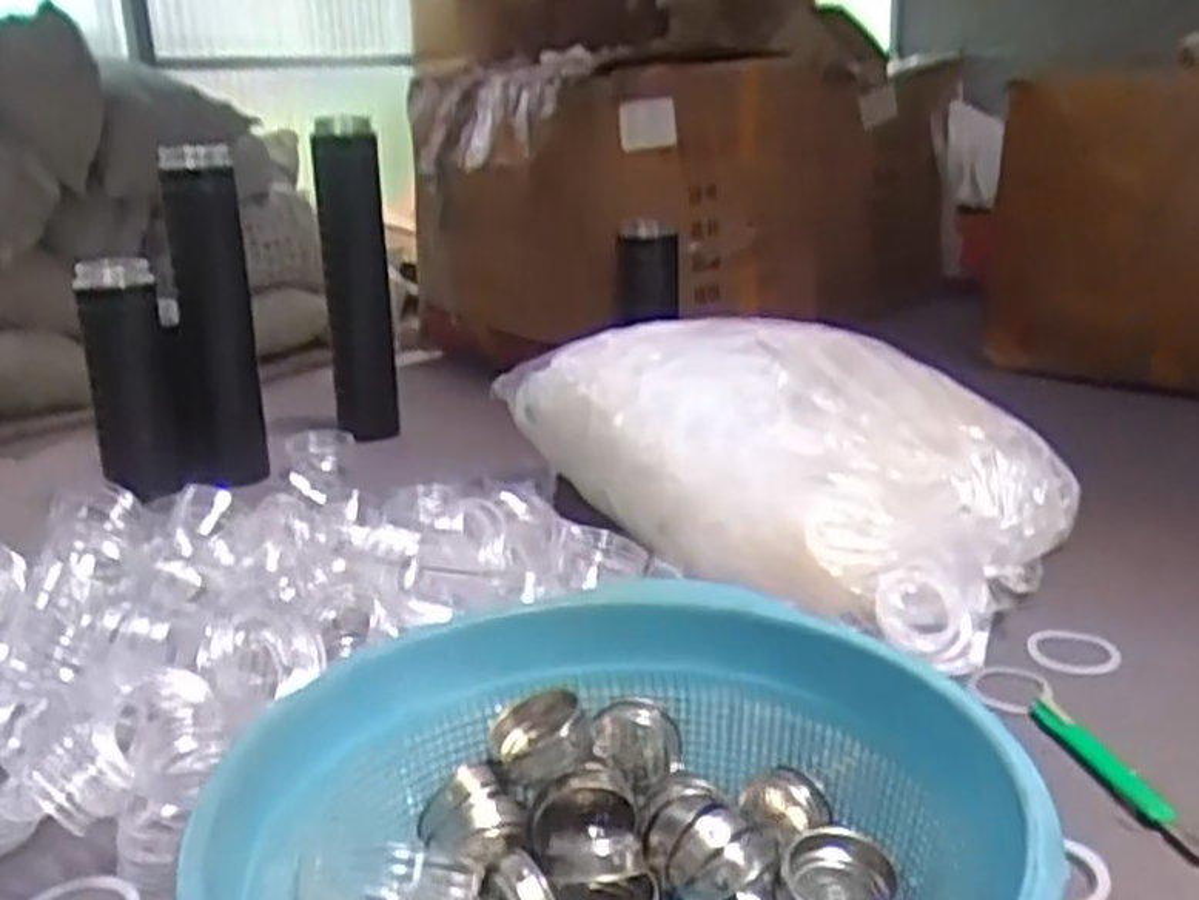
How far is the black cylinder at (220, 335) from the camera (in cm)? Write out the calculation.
Edges: (198, 145), (228, 486)
Actual span ~ 33.5 cm
Span in pixels = sqrt((228 - 198)**2 + (486 - 145)**2) = 342 px
Focal length ~ 1130 px
Depth = focal length * actual span / span in pixels = 1130 * 33.5 / 342 = 110.7 cm
